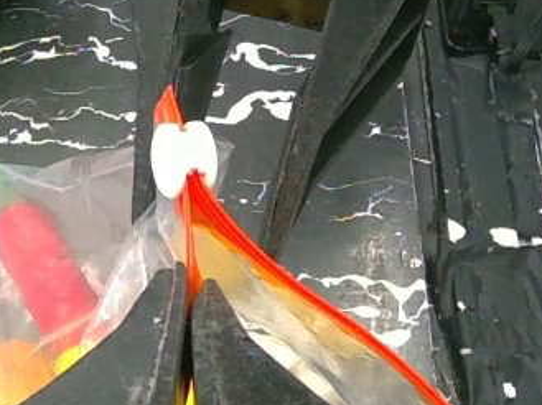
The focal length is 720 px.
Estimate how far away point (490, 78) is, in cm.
46.2
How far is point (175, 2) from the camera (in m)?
0.162
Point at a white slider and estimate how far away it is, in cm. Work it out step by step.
Location: (183, 144)
Endpoints: (150, 164), (217, 152)
Apparent size = √((217 - 150)² + (164 - 152)²) = 68 px
Real size ≈ 1.5 cm
Distance from the camera = focal length · real size / apparent size = 720 · 1.5 / 68 = 15.9 cm
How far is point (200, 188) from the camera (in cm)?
15.2
